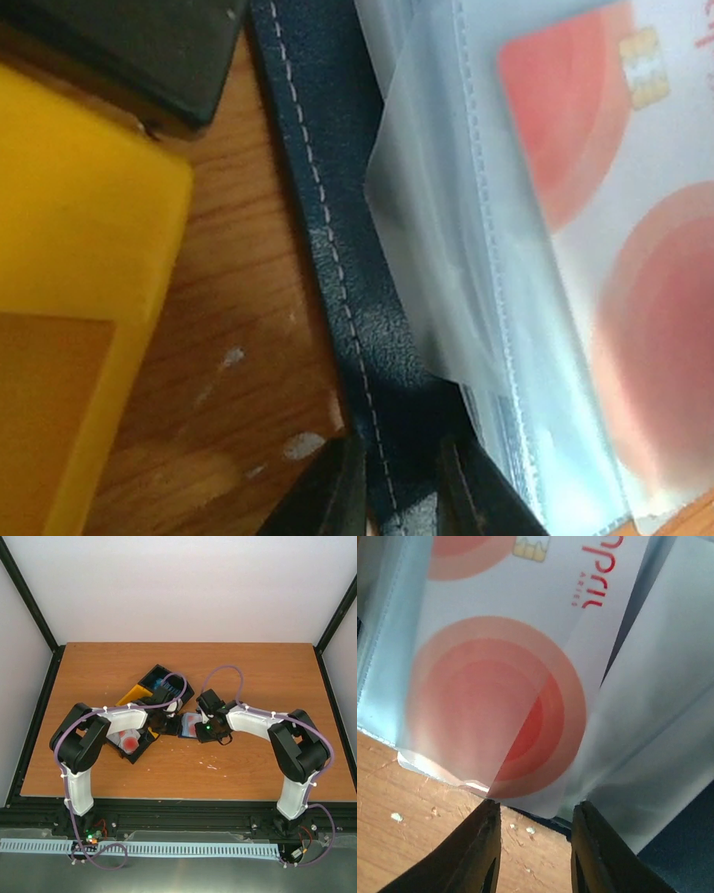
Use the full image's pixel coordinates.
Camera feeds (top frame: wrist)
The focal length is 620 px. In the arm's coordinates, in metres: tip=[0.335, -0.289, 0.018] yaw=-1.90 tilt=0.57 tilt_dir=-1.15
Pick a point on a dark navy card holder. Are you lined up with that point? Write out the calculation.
Dark navy card holder: at (316, 187)
Going straight down, the gripper lands at: (392, 469)
Offset right in the picture ≈ -0.012 m
Offset up in the picture ≈ 0.044 m
Picture right, in the arm's axes = (cos(yaw), sin(yaw)) = (cos(-1.90), sin(-1.90)) = (-0.323, -0.946)
Picture up, in the arm's axes = (-sin(yaw), cos(yaw)) = (0.946, -0.323)
Move = offset right × picture right + offset up × picture up = -0.012 × (-0.323, -0.946) + 0.044 × (0.946, -0.323) = (0.045, -0.003) m
Target = tip + move = (0.335, -0.289) + (0.045, -0.003) = (0.380, -0.292) m
Distance to move = √(0.045² + (-0.003)²) = 0.045 m
Lined up (within 0.02 m)? 0.045 ≥ 0.02, so no
